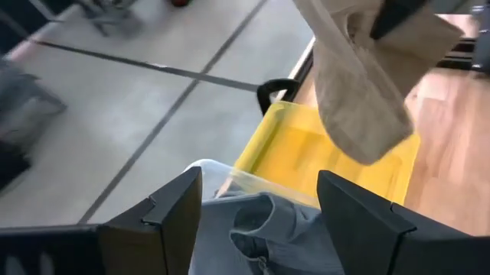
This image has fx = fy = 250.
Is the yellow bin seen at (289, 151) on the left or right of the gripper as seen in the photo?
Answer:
right
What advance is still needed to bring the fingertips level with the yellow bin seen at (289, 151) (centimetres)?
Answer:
37
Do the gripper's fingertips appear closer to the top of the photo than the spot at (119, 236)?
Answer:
yes
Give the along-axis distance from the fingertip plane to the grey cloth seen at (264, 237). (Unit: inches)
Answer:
5
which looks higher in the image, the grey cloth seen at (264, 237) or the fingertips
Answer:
the fingertips
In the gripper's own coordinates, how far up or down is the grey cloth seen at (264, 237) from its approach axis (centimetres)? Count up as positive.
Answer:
-13
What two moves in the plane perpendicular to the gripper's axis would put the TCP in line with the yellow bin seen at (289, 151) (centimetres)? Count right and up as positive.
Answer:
8, -14
